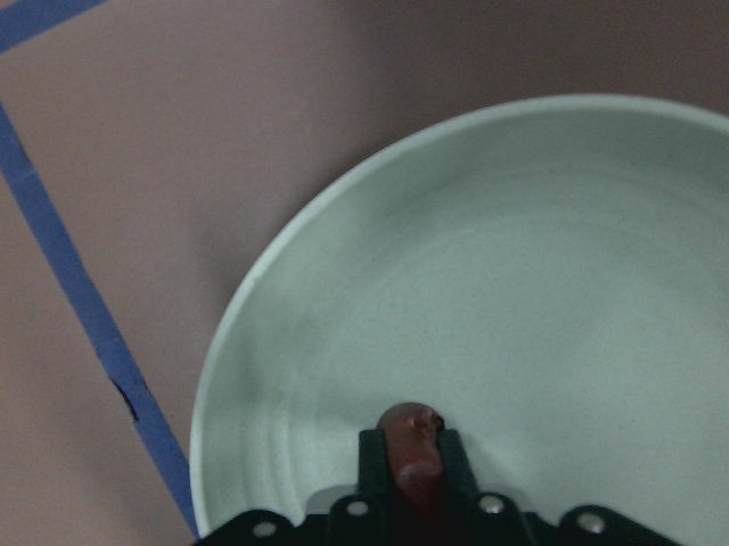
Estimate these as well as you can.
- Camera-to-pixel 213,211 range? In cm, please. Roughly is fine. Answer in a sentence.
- I'd say 15 centimeters.
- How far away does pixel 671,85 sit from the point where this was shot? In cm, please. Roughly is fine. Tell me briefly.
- Depth: 14 centimeters.
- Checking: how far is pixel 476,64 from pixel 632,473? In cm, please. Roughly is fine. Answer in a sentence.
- I get 13 centimeters.
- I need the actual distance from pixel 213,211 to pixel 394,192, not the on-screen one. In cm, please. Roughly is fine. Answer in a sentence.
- That's roughly 5 centimeters.
